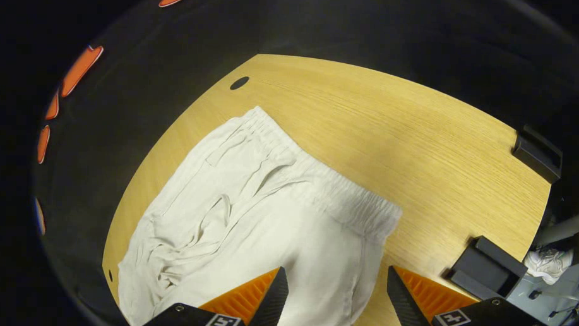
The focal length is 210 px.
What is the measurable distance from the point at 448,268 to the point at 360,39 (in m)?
0.70

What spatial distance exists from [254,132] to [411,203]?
0.793 ft

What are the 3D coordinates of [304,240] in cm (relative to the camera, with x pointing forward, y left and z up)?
(18.8, -1.2, -8.7)

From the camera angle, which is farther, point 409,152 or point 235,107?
point 235,107

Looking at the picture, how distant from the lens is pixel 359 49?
0.56m

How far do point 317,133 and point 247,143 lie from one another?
106mm

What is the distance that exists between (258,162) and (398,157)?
17.6 cm

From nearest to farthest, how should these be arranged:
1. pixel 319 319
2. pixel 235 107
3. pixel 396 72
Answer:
pixel 319 319
pixel 235 107
pixel 396 72

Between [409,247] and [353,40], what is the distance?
672 millimetres

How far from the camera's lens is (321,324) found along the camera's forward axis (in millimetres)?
133

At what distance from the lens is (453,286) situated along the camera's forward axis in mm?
105

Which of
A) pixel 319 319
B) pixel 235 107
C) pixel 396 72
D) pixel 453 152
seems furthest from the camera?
pixel 396 72

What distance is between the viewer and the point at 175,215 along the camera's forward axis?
0.974 ft

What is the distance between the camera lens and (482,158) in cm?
15.1

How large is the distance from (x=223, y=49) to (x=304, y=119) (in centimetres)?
43.0

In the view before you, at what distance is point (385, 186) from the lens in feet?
0.62

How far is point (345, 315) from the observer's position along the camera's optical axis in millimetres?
132

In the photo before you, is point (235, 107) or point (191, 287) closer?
point (191, 287)

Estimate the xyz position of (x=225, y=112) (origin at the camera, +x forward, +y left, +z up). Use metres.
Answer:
(0.397, 0.135, 0.120)

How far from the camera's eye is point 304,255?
17.9cm

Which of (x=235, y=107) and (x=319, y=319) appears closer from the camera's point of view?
(x=319, y=319)

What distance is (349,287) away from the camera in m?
0.15

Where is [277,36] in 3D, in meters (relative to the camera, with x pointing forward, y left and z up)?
(0.518, 0.062, 0.445)
